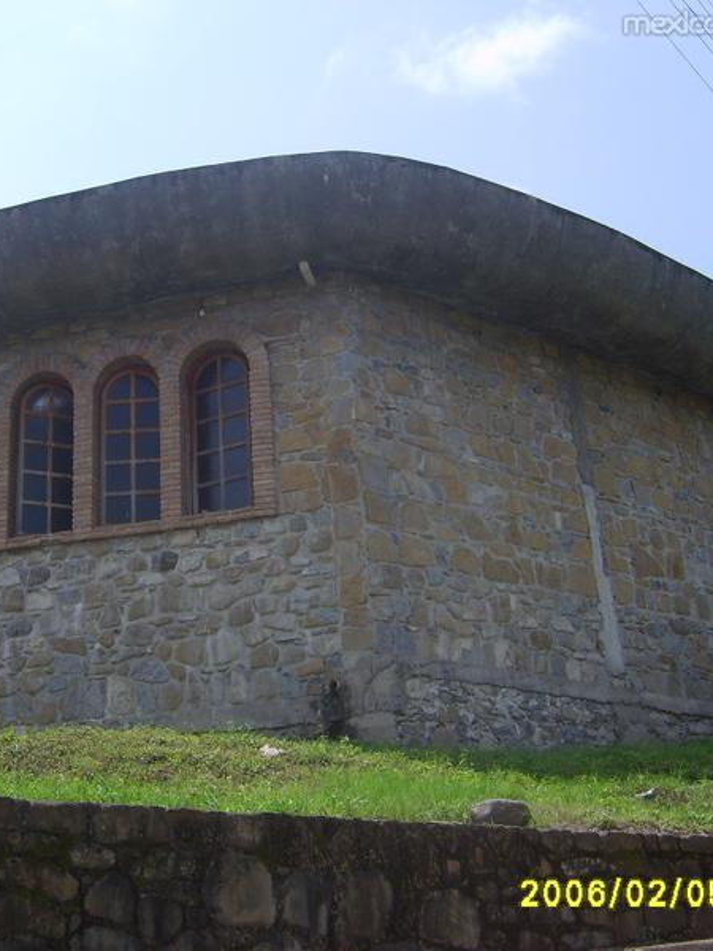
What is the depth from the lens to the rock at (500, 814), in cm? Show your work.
Edge pixels: (469, 811), (532, 816)
Physical size parallel to the image plane ≈ 29.3 cm
Size in the image = √((532 − 469)² + (816 − 811)²) = 63 px
Focal length ≈ 1320 px
Distance from the camera = focal length × physical size / size in the image = 1320 × 29.3 / 63 = 613.9 cm
